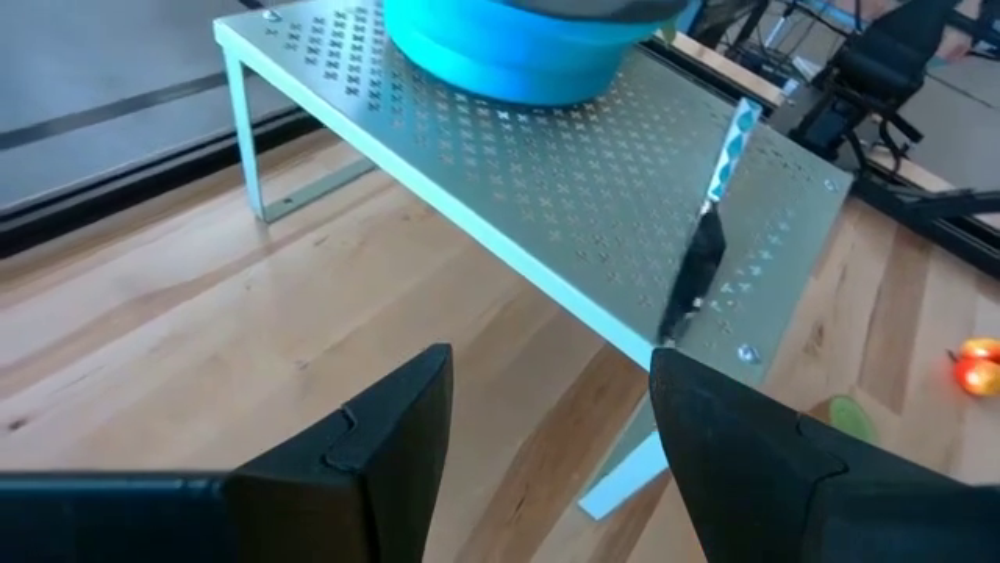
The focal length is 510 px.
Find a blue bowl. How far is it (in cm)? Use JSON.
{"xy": [522, 57], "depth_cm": 23.6}
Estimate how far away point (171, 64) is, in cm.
179.9
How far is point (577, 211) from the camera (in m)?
0.237
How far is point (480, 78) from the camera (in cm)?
25.3
